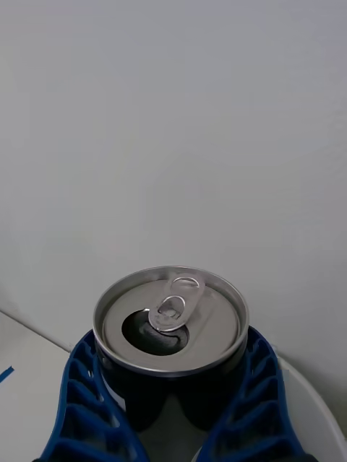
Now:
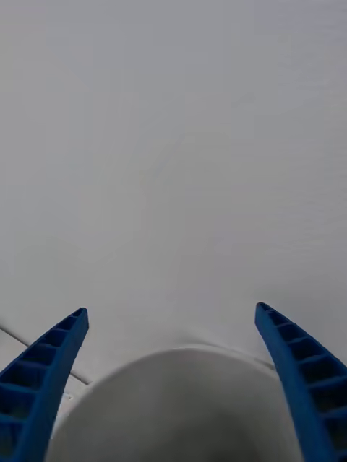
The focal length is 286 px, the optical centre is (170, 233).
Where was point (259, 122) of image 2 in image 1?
[253, 143]
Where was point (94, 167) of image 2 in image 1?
[113, 178]
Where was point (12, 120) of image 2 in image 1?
[39, 137]
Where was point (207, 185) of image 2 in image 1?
[212, 193]
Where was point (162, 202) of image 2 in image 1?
[173, 208]
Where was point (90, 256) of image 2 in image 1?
[109, 255]
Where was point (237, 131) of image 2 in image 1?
[235, 150]
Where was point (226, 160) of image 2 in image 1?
[227, 173]
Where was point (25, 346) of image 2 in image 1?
[46, 340]
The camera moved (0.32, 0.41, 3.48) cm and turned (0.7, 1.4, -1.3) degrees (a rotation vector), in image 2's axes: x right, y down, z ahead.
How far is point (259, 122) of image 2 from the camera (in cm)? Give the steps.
Match in image 1: (253, 143)
Lens distortion: small
Without the rotation = (253, 143) rotated by (-0.7, -1.4, 1.3) degrees = (247, 149)
Shift in y = 149 - 122 = 27 px
Pixels from centre = 149 - 233 = -84 px
Depth = (focal length * move down - pixels from centre * move ahead) / shift = (286 * 0.41 - (-84) * 3.48) / 27 = (117.26 - (-292.32)) / 27 = 409.58 / 27 = 15.2 cm
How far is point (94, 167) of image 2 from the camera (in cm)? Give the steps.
Match in image 1: (113, 178)
Lens distortion: small
Without the rotation = (113, 178) rotated by (-0.7, -1.4, 1.3) degrees = (107, 180)
Shift in x = 107 - 94 = 13 px
Pixels from centre = 107 - 170 = -63 px
Depth = (focal length * move right - pixels from centre * move ahead) / shift = (286 * 0.32 - (-63) * 3.48) / 13 = (91.52 - (-219.24)) / 13 = 310.76 / 13 = 23.9 cm
